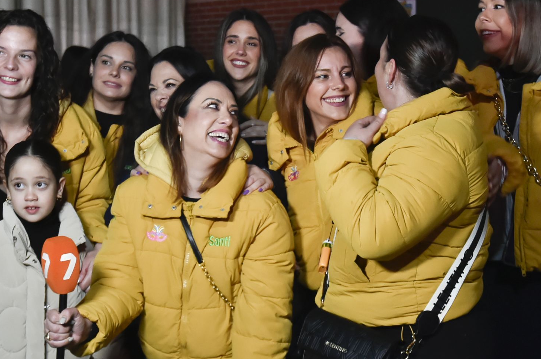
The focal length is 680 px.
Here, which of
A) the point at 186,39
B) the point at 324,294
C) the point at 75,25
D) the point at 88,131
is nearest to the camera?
the point at 324,294

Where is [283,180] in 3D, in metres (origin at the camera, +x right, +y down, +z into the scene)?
(0.05, 0.00, 2.59)

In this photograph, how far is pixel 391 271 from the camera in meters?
1.80

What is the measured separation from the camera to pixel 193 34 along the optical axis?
8.09m

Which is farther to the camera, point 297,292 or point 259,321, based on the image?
point 297,292

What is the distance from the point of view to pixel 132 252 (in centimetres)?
232

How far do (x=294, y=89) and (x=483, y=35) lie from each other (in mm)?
764

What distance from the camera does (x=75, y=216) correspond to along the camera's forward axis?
108 inches

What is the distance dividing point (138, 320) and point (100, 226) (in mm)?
529

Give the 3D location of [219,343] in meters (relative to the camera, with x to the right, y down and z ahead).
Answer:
(-0.17, 0.53, 2.22)

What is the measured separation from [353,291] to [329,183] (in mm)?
340

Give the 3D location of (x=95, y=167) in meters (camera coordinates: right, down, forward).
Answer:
(-0.77, -0.05, 3.01)

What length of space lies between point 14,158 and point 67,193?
1.03 feet

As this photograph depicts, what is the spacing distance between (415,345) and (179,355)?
84 cm

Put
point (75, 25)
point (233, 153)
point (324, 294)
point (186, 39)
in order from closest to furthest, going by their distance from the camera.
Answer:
point (324, 294)
point (233, 153)
point (75, 25)
point (186, 39)

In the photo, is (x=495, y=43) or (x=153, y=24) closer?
(x=495, y=43)

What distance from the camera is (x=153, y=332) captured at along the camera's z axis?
7.44ft

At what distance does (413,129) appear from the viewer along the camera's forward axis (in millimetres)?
1744

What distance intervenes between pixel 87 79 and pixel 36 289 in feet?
4.26

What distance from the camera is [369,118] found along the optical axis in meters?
1.88

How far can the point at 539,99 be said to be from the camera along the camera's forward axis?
2.42 meters

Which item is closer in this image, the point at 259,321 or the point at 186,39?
the point at 259,321

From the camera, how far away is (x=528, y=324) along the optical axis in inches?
99.5
